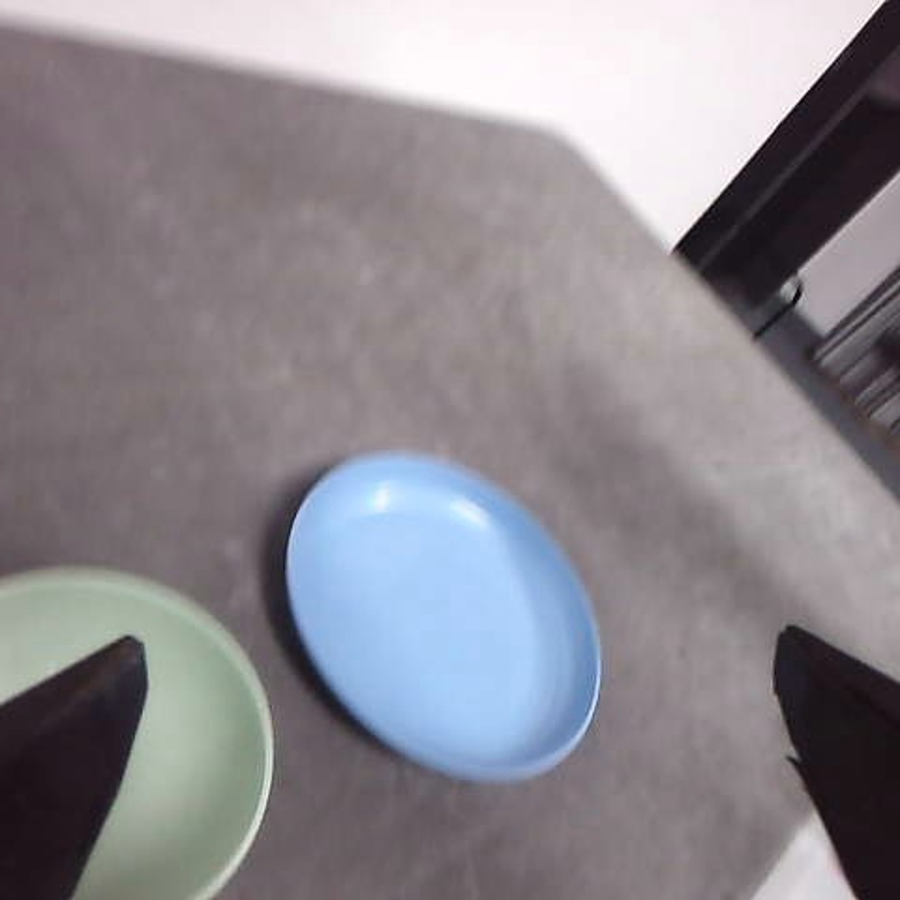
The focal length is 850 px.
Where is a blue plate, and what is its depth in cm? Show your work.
Position in the image: (443, 614)
Edges: (315, 487), (574, 745)
Span in pixels = sqrt((574 - 315)^2 + (745 - 487)^2) = 366 px
True span: about 19.8 cm
Distance from the camera = focal length * true span / span in pixels = 850 * 19.8 / 366 = 46.0 cm
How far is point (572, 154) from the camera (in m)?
1.137
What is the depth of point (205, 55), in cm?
76.4
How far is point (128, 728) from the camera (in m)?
0.118
